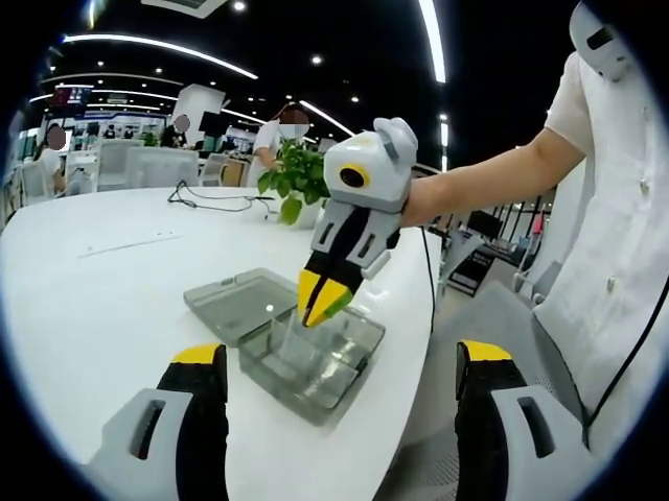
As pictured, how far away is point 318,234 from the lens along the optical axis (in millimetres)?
220

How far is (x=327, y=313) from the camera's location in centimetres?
18.5

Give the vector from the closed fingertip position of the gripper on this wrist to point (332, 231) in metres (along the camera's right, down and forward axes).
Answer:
(-0.010, -0.077, 0.101)

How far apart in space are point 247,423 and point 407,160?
28.2 cm

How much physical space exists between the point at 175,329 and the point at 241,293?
117 millimetres

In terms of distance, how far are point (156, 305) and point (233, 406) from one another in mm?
188

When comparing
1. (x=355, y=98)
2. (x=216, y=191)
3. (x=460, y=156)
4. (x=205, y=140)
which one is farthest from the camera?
(x=460, y=156)

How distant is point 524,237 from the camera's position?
92.06 inches

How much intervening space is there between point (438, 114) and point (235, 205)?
4.156 m

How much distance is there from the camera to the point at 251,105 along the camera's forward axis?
4.561m

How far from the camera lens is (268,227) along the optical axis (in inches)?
27.14

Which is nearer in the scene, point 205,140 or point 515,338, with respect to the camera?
point 515,338

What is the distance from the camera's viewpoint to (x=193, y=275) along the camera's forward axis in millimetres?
328

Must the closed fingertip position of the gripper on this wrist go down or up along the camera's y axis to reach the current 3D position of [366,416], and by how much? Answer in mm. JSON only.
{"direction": "down", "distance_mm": 126}

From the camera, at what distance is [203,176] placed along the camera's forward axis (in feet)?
7.518

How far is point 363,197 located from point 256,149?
4.709 ft

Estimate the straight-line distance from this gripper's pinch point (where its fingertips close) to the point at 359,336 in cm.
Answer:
20.1

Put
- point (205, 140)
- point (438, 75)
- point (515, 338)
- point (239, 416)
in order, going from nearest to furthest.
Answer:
point (239, 416) → point (515, 338) → point (438, 75) → point (205, 140)

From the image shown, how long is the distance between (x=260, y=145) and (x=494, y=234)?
333.8 centimetres

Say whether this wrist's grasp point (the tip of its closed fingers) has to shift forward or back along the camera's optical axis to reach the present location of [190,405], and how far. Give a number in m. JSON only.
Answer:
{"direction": "back", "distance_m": 0.072}

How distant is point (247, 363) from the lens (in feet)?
0.625

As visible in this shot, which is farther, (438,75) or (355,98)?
(355,98)

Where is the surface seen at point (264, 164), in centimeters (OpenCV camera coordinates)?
(-50.5, -57.8, 135.2)

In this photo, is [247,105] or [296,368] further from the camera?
[247,105]

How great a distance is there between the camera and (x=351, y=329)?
0.307 m

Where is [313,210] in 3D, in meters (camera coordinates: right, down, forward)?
(-0.094, -0.140, 0.766)

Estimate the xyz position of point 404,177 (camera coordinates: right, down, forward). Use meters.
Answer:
(0.057, -0.064, 0.183)
